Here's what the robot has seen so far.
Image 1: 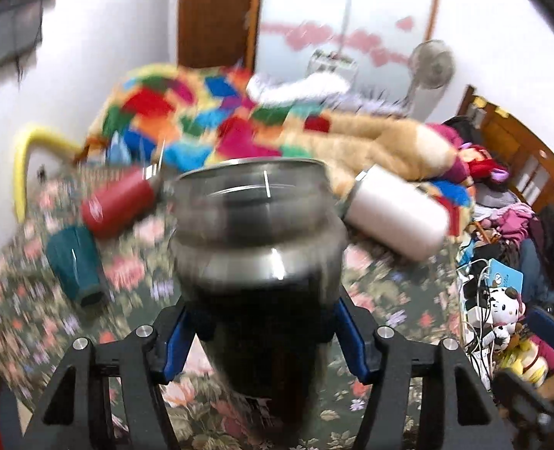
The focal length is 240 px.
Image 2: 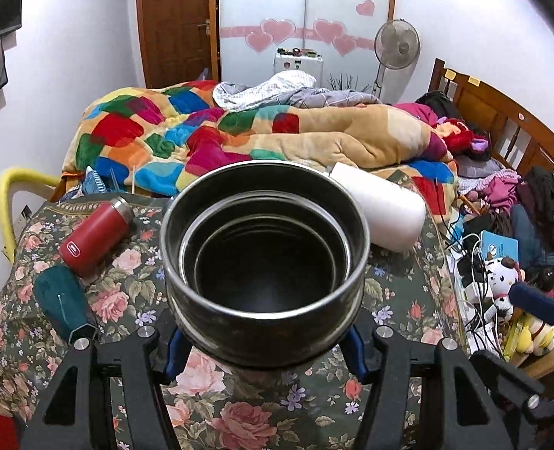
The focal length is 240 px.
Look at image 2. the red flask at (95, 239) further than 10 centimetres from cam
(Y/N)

Y.

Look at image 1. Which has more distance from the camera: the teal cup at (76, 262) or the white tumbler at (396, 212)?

The white tumbler.

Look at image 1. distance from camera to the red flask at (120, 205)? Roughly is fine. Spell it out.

Twenty-five centimetres.

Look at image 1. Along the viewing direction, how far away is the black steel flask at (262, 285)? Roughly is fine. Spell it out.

Six centimetres.

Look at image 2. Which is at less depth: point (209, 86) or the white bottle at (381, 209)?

The white bottle at (381, 209).

